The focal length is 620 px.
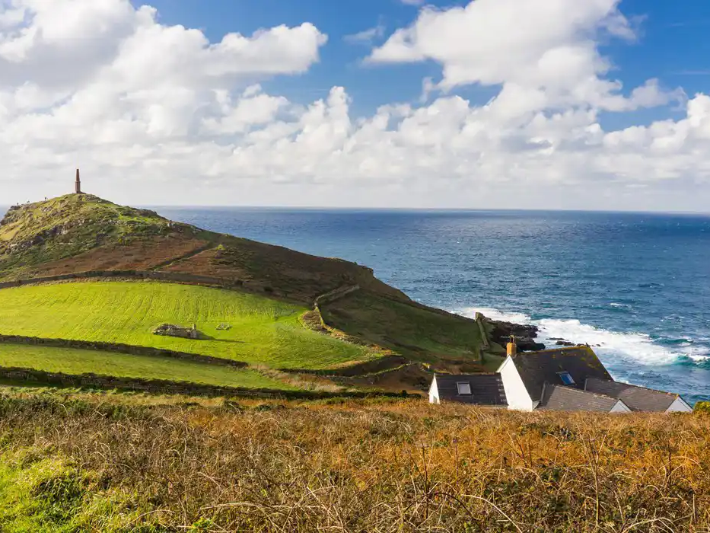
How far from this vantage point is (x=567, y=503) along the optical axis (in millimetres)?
8013

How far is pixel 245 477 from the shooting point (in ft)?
34.0

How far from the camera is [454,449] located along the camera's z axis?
42.0 ft

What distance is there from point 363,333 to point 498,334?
18.8 metres

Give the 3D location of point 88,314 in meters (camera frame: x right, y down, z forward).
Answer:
(-25.36, 4.56, 58.47)

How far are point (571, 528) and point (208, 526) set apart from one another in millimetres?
5097

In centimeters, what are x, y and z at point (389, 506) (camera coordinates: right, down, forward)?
(42, 300, 770)

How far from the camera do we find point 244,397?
3892cm

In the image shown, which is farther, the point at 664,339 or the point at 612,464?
the point at 664,339

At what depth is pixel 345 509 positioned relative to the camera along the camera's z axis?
25.9 feet

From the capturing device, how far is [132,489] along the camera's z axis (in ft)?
38.3

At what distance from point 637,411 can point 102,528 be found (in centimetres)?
2916

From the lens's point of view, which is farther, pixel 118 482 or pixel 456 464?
pixel 118 482

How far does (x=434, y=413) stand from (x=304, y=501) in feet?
65.0

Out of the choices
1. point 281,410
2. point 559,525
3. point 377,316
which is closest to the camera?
point 559,525

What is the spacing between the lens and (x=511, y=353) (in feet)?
137

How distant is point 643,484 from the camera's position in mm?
8463

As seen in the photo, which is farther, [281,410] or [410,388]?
[410,388]

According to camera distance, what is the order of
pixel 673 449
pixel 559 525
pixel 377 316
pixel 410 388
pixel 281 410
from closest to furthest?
pixel 559 525
pixel 673 449
pixel 281 410
pixel 410 388
pixel 377 316

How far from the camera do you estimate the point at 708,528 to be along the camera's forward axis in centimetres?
701

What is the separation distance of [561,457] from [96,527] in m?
8.63

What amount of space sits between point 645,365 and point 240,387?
144 ft

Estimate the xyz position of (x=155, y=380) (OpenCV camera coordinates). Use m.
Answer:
(-12.77, 7.30, 39.36)
